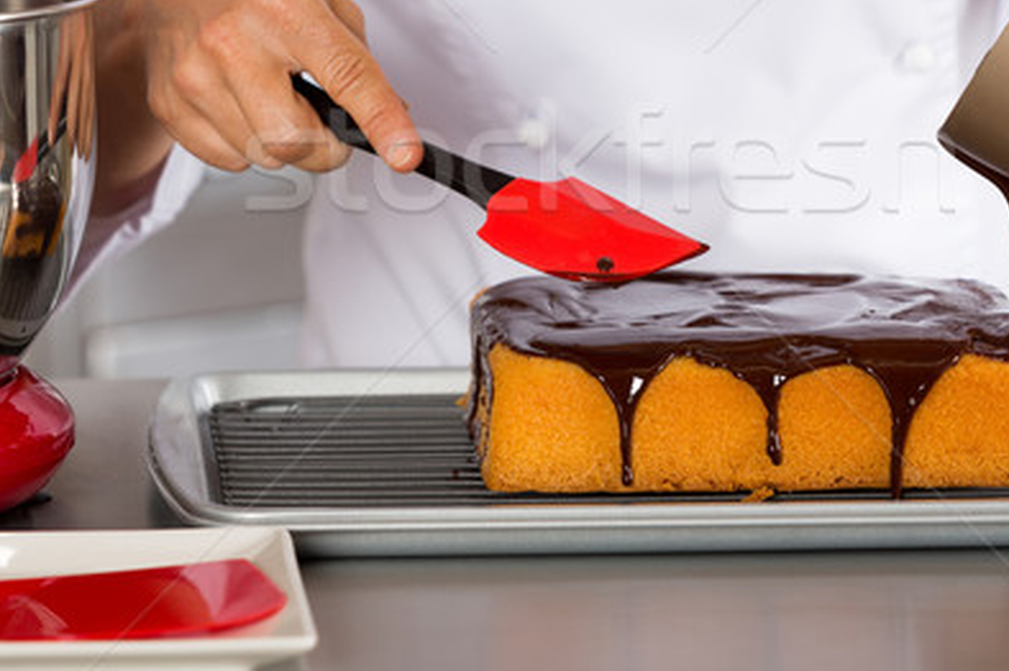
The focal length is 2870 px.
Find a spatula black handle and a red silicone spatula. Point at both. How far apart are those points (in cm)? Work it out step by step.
Spatula black handle: pixel (431, 152), depth ≈ 114.5 cm
Red silicone spatula: pixel (539, 211), depth ≈ 115.4 cm
Difference across the image ≈ 4.9 cm
Depth difference = 115.4 - 114.5 = 0.9 cm
Straight-line distance = √(difference across the image² + depth difference²) = √(4.9² + 0.9²) = 5.0 cm
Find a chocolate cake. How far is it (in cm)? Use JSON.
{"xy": [761, 388], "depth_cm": 111.1}
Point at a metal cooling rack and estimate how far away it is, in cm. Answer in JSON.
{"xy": [446, 457], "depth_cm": 112.1}
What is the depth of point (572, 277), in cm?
116.3
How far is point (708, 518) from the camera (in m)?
1.034
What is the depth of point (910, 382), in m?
1.117
